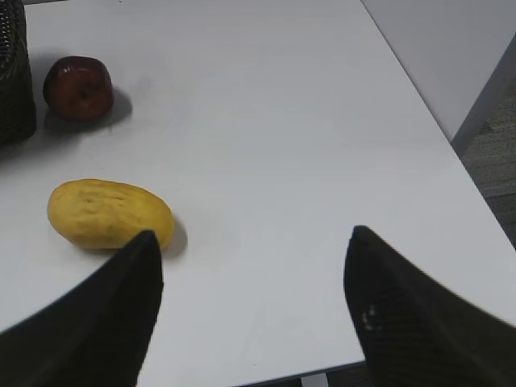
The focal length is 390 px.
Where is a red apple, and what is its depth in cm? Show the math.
Location: (78, 86)
Opposite edges: (78, 56), (78, 122)
Apparent span = 122 - 56 = 66 px
Physical span ~ 6.9 cm
Distance = focal length * physical span / apparent span = 390 * 6.9 / 66 = 40.8 cm
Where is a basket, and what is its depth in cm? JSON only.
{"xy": [15, 76], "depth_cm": 37.5}
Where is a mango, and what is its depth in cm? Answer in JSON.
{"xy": [109, 213], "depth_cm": 32.7}
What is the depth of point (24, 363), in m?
0.06
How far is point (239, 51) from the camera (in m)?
0.54
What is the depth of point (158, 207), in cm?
33.9
